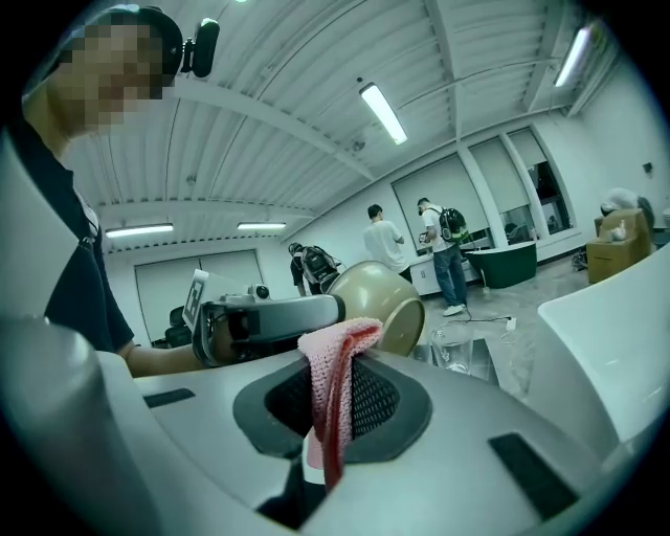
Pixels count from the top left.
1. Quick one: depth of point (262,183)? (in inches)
The camera is 98.2 in from point (262,183).
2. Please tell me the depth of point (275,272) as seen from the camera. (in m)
Approximately 4.864 m.
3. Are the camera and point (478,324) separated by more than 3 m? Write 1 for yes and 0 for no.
0
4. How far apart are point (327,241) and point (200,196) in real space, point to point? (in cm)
315.7 cm or so.
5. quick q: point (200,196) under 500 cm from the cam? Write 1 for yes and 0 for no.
1
